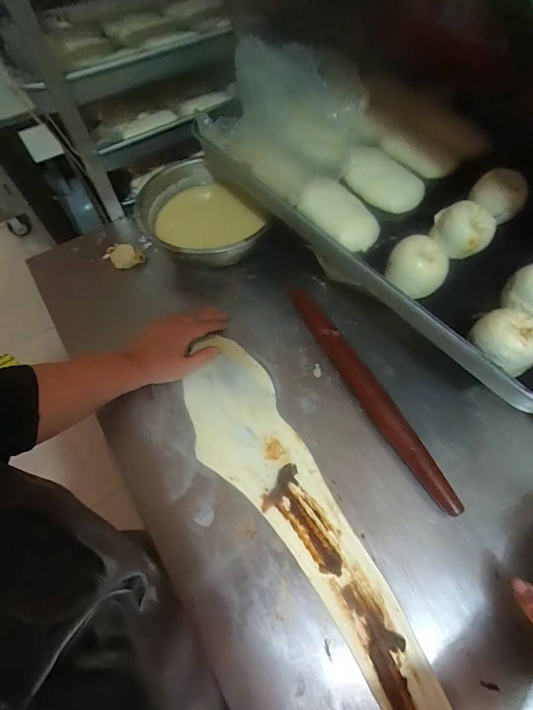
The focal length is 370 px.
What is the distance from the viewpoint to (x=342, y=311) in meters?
0.54

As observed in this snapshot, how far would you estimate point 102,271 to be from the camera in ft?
2.14

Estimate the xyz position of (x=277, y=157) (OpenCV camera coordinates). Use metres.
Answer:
(0.016, -0.283, 0.529)

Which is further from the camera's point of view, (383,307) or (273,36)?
(273,36)

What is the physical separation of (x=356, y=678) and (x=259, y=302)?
462 millimetres

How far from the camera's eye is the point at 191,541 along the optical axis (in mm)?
402

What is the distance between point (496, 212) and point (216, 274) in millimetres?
399

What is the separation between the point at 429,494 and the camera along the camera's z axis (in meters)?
0.41

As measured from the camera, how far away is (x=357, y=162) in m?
0.51

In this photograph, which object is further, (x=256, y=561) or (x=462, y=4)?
(x=462, y=4)

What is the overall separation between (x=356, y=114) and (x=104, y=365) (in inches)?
19.10

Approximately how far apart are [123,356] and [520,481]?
0.49m

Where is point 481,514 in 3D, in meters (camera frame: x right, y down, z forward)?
(0.235, 0.175, 0.404)

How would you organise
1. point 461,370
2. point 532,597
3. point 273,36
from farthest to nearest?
point 273,36 > point 461,370 > point 532,597

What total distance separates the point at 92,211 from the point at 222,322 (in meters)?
1.12

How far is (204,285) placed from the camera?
61.0cm

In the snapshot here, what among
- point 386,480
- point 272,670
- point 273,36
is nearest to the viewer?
point 272,670

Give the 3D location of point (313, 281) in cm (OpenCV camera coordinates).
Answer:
(7.4, -11.4, 57.4)

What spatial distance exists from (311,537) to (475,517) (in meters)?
0.18

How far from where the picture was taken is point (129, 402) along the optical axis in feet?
1.55

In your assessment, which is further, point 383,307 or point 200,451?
point 383,307

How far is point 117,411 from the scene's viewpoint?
0.47m

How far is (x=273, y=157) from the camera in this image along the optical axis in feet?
1.73
